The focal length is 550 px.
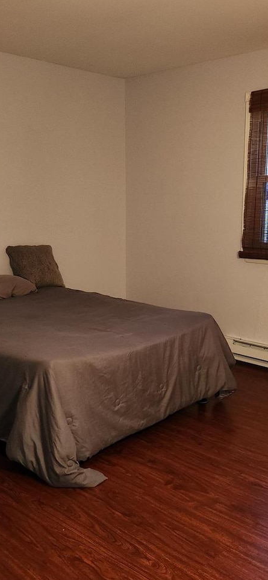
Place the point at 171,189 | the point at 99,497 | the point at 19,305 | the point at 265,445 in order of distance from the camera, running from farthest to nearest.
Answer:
the point at 171,189 → the point at 19,305 → the point at 265,445 → the point at 99,497

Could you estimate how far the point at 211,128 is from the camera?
4423 millimetres

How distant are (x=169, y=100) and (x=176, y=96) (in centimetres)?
8

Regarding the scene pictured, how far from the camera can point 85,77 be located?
4764 millimetres

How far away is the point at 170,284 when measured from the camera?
4935mm

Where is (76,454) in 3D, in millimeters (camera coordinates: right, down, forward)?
(-264, 750, 2485)

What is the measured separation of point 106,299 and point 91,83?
2080mm

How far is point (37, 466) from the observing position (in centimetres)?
245

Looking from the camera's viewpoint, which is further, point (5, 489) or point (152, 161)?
point (152, 161)

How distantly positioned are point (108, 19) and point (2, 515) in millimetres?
2835

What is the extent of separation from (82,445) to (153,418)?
0.55 m

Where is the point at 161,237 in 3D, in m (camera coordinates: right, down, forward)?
(0.25, -0.47, 4.96)

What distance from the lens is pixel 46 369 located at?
96.9 inches

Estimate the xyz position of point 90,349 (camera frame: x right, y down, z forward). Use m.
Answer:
(-0.22, 0.29, 2.71)

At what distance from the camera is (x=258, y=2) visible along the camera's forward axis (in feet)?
10.1

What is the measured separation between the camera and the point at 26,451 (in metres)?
2.45

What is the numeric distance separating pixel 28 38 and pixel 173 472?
3.00m

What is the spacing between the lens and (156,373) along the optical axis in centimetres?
294

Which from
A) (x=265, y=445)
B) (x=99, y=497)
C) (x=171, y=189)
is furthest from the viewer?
(x=171, y=189)

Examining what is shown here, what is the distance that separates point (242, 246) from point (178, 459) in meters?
2.07

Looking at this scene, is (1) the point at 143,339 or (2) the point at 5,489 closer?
(2) the point at 5,489

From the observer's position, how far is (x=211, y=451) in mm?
2832

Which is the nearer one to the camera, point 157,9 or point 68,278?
point 157,9
